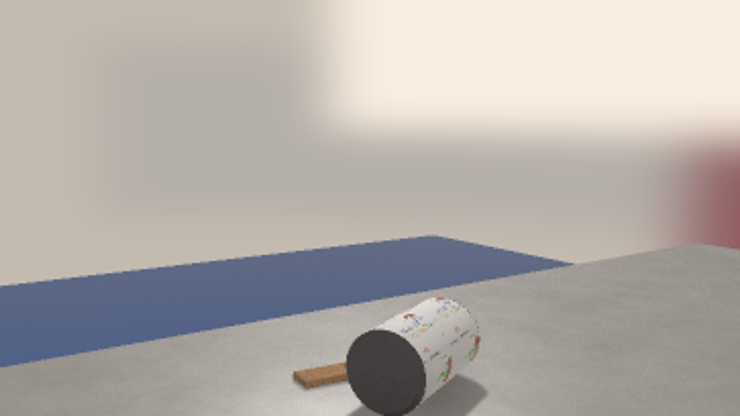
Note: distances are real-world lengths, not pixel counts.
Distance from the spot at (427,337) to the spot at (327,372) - 4 inches
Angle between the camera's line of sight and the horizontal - 7°
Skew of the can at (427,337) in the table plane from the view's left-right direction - 62°
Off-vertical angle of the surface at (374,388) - 0°
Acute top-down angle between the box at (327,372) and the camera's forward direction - 57°
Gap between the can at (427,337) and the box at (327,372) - 1 inch
